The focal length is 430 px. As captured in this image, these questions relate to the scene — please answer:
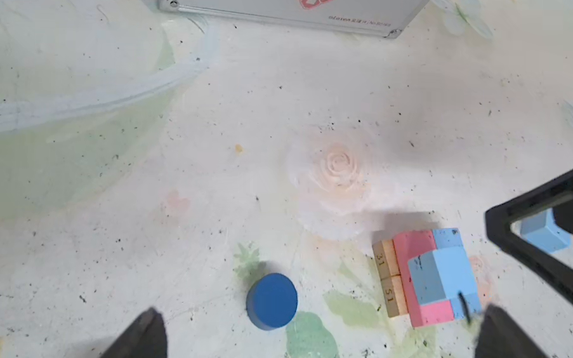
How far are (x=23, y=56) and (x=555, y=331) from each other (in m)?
0.47

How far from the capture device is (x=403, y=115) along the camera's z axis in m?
0.41

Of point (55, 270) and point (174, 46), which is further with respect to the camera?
point (174, 46)

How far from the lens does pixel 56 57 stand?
0.30 meters

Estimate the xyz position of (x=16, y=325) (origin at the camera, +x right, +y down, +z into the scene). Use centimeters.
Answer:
(-13.8, 6.7, 25.2)

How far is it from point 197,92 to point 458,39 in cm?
33.9

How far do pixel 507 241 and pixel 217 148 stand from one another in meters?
0.20

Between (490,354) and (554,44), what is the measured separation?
25.45 inches

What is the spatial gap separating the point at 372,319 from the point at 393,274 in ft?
0.11

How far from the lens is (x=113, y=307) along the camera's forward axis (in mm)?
271

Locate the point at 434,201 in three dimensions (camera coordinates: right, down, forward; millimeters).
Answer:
(136, 17, 390)

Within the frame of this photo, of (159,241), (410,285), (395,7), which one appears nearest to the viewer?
(159,241)

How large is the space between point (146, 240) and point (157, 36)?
150 mm

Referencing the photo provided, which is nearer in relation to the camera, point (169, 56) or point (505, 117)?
point (169, 56)

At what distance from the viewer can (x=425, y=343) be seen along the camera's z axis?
0.34 meters

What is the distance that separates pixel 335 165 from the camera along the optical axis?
36.2cm

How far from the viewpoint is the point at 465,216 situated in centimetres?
39.7

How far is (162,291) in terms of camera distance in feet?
0.93

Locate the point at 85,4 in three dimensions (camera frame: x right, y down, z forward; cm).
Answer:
(-15.4, -12.7, 32.5)

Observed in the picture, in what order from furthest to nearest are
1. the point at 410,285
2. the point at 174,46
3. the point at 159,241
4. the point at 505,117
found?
the point at 505,117 > the point at 174,46 > the point at 410,285 > the point at 159,241

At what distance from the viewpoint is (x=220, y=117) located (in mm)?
336

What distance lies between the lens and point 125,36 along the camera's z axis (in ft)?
1.08
